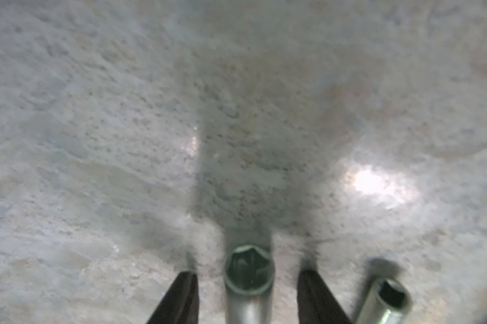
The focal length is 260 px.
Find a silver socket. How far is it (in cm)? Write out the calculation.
Position in the image: (247, 303)
Endpoints: (226, 303), (271, 307)
Span in the image = √((271 − 226)² + (307 − 303)²) = 45 px
True span ≈ 1.5 cm
Distance from the camera = focal length × true span ÷ span in the image = 260 × 1.5 ÷ 45 = 8.7 cm
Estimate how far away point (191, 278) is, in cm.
9.1
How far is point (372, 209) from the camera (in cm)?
7.6
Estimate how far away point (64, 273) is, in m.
0.107
